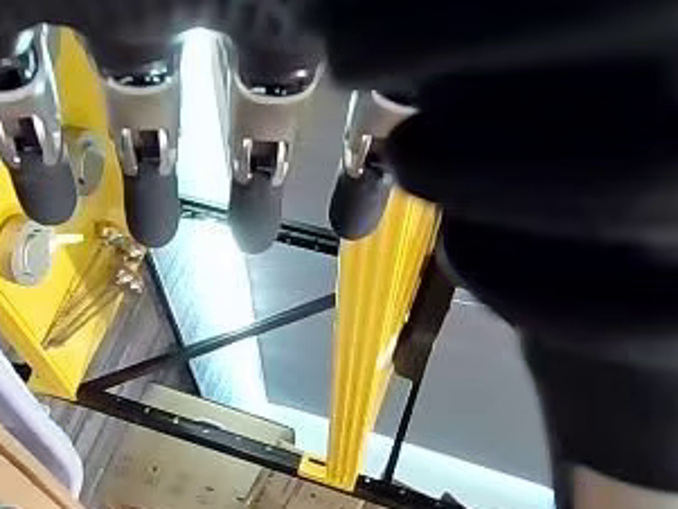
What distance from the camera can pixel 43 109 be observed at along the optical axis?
0.138 metres

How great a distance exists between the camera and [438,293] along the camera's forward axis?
915mm

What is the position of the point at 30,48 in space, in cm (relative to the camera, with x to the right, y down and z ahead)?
(-4.8, -3.2, 11.2)

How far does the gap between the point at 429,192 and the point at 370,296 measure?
0.457 metres

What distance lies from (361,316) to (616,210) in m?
0.488

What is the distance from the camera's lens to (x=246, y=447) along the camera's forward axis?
1.002 m

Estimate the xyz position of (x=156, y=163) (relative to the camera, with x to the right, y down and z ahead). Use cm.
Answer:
(-4.3, -2.1, 16.8)

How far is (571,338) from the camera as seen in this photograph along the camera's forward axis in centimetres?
7.2

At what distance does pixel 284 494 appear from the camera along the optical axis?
149.4 centimetres

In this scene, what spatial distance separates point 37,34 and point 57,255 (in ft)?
2.786

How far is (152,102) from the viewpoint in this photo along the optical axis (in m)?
0.146

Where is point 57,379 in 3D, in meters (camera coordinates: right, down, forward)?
(-0.389, 0.167, 0.924)

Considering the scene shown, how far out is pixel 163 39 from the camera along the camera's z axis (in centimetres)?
9.0

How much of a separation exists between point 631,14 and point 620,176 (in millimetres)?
11

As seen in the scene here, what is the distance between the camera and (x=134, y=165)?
0.549 ft

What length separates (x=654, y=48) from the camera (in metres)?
0.057
